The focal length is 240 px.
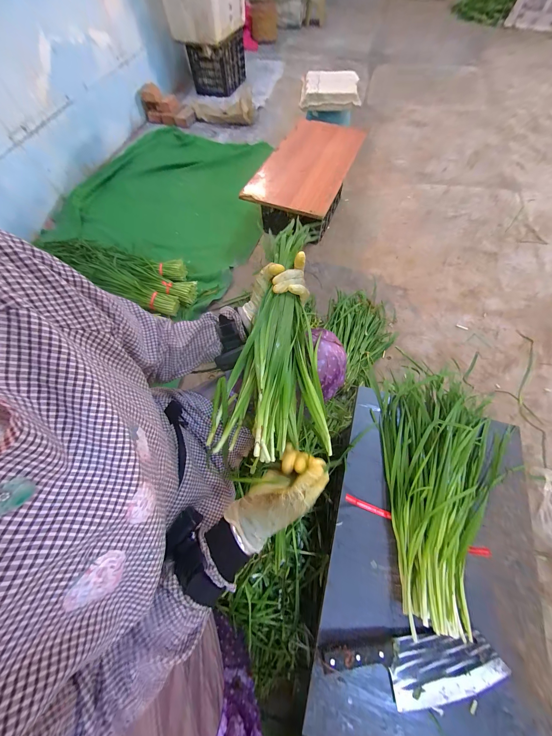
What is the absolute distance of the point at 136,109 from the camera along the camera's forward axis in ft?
5.361

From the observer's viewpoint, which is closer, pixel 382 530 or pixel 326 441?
pixel 326 441

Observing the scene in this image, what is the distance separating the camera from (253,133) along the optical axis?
167.1cm

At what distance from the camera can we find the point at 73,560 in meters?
0.182

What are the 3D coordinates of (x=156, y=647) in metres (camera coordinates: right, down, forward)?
(-0.131, 0.306, 0.259)

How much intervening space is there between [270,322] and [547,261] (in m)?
1.569

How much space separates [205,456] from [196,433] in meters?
0.046

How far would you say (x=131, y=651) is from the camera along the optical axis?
25.3 centimetres

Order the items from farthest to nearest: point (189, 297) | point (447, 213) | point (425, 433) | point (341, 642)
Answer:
1. point (447, 213)
2. point (189, 297)
3. point (425, 433)
4. point (341, 642)

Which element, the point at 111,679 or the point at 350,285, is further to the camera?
the point at 350,285

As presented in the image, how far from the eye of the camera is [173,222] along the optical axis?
4.484 feet

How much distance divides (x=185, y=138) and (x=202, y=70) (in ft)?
2.028

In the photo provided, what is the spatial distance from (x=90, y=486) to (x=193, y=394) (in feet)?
0.940

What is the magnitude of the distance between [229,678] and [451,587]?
407 millimetres

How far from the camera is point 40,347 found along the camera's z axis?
18.4cm

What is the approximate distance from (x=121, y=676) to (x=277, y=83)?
9.610 ft

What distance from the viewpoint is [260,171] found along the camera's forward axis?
41.26 inches

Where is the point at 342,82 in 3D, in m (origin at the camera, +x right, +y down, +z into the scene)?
(0.351, -1.510, 1.251)

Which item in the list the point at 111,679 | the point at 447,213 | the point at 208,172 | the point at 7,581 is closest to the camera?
the point at 7,581

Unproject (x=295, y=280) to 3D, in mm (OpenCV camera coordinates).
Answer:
(34, -152, 411)

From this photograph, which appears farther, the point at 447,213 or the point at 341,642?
the point at 447,213

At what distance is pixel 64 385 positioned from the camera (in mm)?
192

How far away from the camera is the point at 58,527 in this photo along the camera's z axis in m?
0.173
